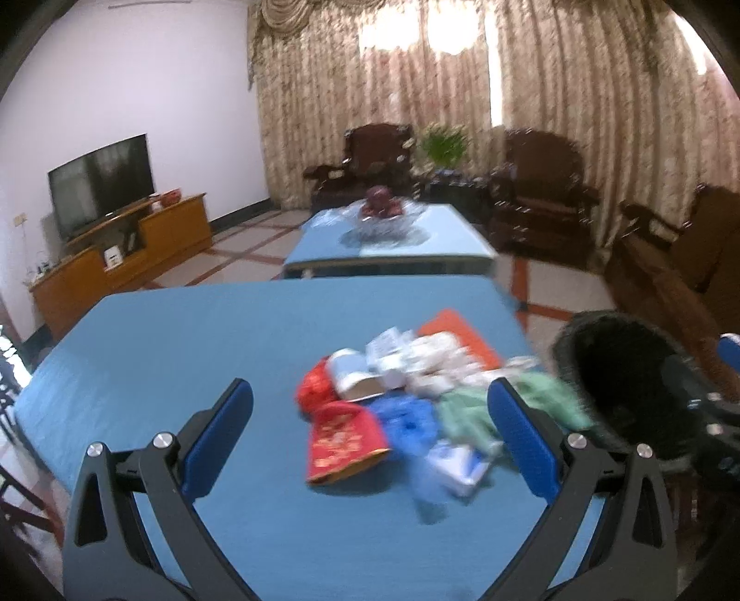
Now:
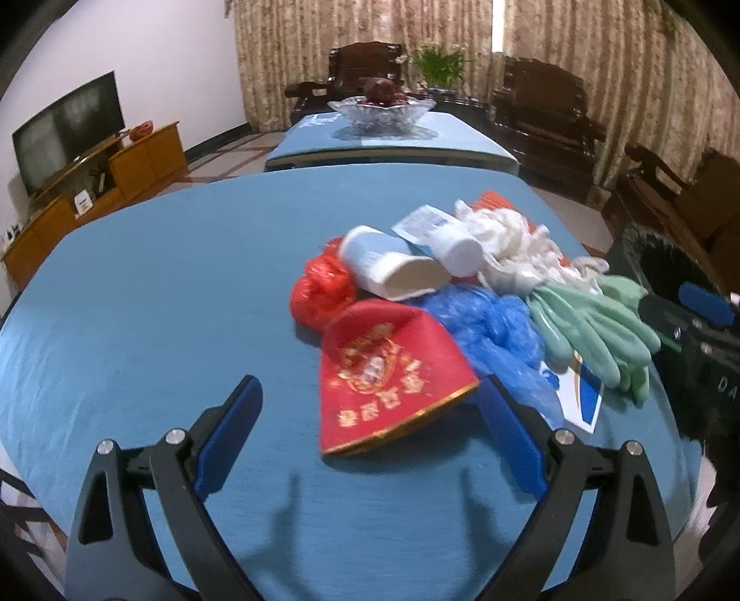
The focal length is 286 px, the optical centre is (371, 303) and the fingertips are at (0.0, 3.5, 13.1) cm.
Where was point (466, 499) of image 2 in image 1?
[389, 515]
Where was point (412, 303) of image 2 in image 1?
[363, 403]
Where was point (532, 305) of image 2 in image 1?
[441, 404]
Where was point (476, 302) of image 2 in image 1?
[400, 403]
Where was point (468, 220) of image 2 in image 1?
[407, 348]
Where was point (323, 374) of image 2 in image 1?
[311, 438]
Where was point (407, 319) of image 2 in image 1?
[357, 413]
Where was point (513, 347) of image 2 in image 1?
[417, 430]
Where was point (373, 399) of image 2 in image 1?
[335, 453]
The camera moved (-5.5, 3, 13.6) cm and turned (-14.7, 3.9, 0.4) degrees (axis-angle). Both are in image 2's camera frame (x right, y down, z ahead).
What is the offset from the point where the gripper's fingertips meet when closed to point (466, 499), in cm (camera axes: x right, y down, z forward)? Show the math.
Match in image 1: (389, 515)
Lens distortion: too large to triangulate
Depth by eye: about 12.9 cm
Right of the camera: about 5.4 cm
Down from the camera: about 11.3 cm
From the fingertips = (right, down, depth) - fingertips = (5.4, 11.3, 12.9) - (0.0, 3.5, 13.1) = (5.4, 7.8, -0.2) cm
Would the fingertips close on that exact spot? no
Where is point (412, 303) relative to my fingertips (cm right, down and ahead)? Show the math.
Match in image 1: (363, 403)
Lens distortion: small
Without the rotation = (363, 403) rotated by (14.7, -3.9, -0.4) degrees = (345, 326)
Parallax in x = 345 - 412 = -67 px
Pixels from centre = 345 - 371 = -26 px
Depth = (focal length * move right - pixels from centre * move ahead) / parallax = (286 * (-5.5) - (-26) * 13.6) / (-67) = (-1573 - (-353.6)) / (-67) = -1219.4 / (-67) = 18.2 cm
Right of the camera = (x - centre x) * depth / focal length = (412 - 371) * 18.2 / 286 = 2.6 cm
Down from the camera = (y - centre y) * depth / focal length = (303 - 303) * 18.2 / 286 = 0.0 cm
From the fingertips = (right, down, depth) - fingertips = (2.6, 0.0, 18.2) - (0.0, 3.5, 13.1) = (2.6, -3.5, 5.1) cm
Would the fingertips close on that exact spot? no
